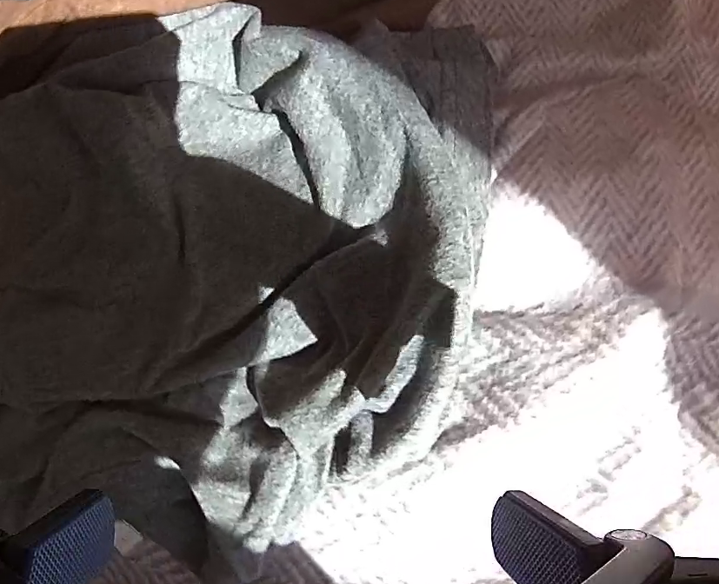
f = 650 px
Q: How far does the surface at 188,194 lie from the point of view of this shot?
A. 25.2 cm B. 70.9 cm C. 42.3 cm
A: A. 25.2 cm
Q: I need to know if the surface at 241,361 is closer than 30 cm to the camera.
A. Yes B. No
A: A. Yes
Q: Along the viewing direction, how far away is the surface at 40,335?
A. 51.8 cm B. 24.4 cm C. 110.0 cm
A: B. 24.4 cm
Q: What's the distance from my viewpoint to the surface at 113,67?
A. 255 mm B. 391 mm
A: A. 255 mm
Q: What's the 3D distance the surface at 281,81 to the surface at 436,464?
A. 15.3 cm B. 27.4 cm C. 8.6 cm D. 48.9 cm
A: A. 15.3 cm
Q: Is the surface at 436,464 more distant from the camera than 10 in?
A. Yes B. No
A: B. No
